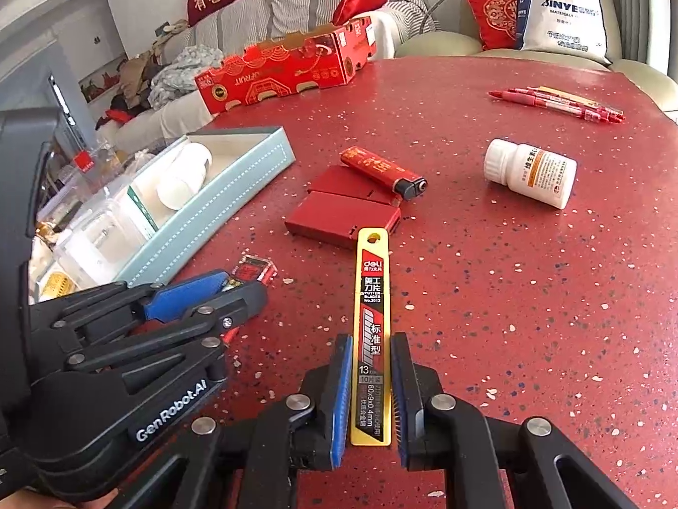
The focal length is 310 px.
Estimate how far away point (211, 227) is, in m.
0.21
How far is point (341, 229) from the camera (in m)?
0.18
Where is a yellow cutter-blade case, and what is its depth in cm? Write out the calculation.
Pixel: (373, 321)
Edges: (353, 336), (390, 336)
Apparent span = 390 − 353 = 37 px
Real span ≈ 1.5 cm
Depth = focal length × real span / apparent span = 310 × 1.5 / 37 = 12.6 cm
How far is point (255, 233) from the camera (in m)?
0.21
